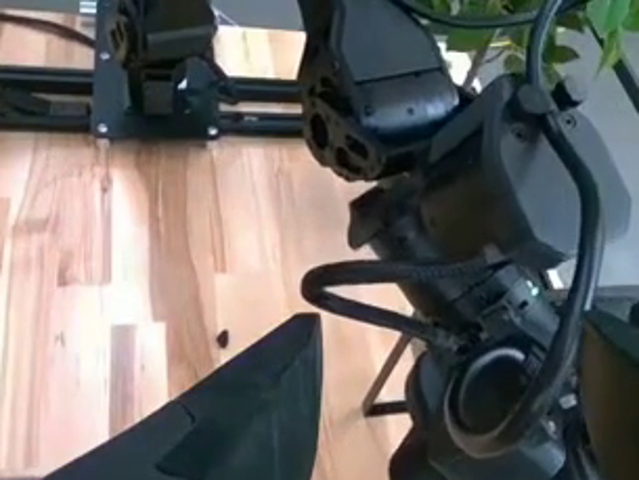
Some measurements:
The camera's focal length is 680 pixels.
estimated 3D distance, point [19, 149] to point [260, 451] (centimeters)	68.3
farther from viewpoint point [72, 393] vs point [453, 300]	point [72, 393]
camera depth of point [19, 149] (centimeters)	68.8
camera depth of point [633, 45] (centimeters)	266.3
